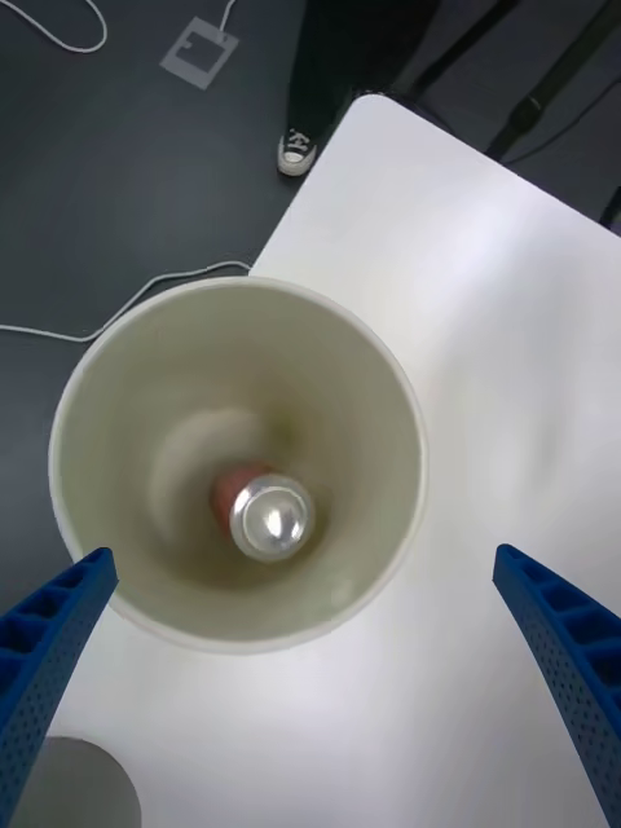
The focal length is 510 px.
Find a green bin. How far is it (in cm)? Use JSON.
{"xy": [375, 390], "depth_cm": 33.1}
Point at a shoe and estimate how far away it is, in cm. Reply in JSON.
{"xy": [296, 150], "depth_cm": 144.4}
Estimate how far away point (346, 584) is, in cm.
30.8
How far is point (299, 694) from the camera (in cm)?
47.3
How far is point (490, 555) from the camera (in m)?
0.546
